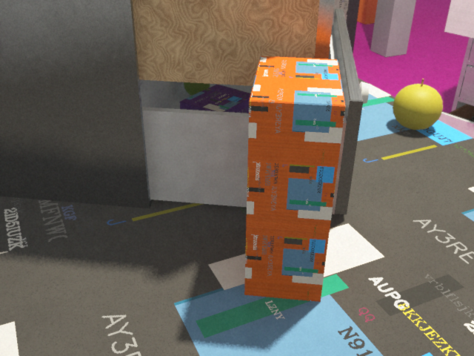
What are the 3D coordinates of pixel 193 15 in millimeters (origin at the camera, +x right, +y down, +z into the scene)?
(-37, -138, 436)

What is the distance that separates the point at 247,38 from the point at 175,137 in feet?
0.40

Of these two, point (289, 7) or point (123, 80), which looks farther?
point (123, 80)

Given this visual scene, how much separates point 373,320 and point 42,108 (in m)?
0.35

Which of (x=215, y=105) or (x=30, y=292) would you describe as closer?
(x=30, y=292)

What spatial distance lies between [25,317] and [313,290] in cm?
23.0

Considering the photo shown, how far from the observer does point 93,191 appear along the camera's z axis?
53.3cm

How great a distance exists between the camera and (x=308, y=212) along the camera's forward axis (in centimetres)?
37.7

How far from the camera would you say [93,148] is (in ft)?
1.66

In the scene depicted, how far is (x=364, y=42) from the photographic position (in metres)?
3.24

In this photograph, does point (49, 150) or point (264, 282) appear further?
point (49, 150)

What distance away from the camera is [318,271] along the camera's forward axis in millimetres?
404

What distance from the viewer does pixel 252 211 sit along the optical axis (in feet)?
1.25

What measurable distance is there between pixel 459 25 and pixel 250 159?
5.146 feet

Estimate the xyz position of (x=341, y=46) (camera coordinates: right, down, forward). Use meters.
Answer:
(0.122, -0.154, 0.597)

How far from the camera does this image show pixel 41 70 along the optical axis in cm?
47.0

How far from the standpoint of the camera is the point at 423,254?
475 millimetres
